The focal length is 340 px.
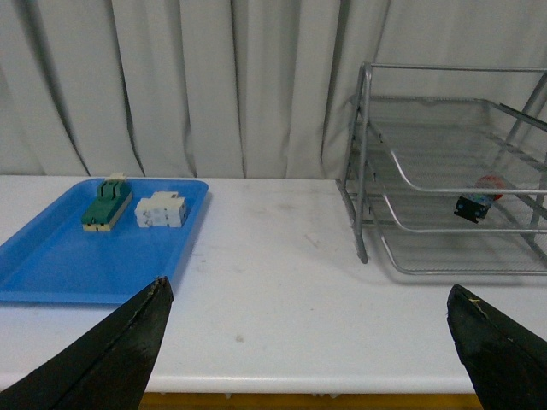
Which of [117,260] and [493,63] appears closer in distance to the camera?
[117,260]

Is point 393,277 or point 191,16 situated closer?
point 393,277

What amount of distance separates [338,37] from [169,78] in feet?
1.05

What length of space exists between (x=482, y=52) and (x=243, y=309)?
0.60 meters

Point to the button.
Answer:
(477, 198)

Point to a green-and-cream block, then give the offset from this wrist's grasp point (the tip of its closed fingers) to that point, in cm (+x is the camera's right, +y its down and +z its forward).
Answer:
[106,203], offset (-30.7, -3.2, 50.5)

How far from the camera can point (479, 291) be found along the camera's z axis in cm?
47.0

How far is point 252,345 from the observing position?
39.3cm

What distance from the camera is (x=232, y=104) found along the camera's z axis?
665mm

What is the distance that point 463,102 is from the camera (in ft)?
2.12

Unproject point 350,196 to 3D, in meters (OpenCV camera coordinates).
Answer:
(0.157, -0.026, 0.692)

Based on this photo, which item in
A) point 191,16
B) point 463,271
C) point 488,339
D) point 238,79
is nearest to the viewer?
point 488,339

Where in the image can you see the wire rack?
[427, 171]

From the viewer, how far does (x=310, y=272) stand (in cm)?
50.5

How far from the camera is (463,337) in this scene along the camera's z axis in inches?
3.59

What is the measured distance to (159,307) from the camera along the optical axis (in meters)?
0.09

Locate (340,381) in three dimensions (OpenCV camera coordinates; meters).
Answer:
(0.070, 0.178, 0.352)

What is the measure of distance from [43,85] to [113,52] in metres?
0.16

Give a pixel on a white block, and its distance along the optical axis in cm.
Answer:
(161,210), 58.3 cm

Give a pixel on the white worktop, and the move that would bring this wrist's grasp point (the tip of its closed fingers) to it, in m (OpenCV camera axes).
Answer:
[273, 282], offset (-0.008, 0.081, 0.383)

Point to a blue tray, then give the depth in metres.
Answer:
(51, 256), 0.529 metres

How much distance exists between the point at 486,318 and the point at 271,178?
0.70m

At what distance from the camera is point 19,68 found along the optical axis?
2.039 feet
